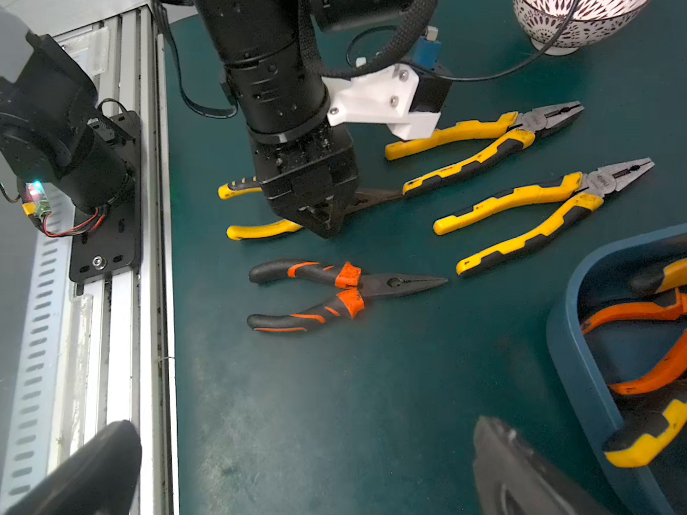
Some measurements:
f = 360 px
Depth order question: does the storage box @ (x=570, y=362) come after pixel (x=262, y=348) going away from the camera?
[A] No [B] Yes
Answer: [A]
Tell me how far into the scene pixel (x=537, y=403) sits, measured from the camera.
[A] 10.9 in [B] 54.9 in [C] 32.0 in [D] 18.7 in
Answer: [A]
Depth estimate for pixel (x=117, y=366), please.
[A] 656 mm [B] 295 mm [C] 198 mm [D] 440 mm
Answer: [B]
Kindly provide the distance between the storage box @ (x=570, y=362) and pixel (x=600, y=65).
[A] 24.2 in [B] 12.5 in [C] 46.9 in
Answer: [B]
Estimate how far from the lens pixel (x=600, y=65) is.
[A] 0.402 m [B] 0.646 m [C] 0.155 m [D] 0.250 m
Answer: [A]
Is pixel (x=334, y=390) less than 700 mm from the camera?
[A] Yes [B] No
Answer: [A]
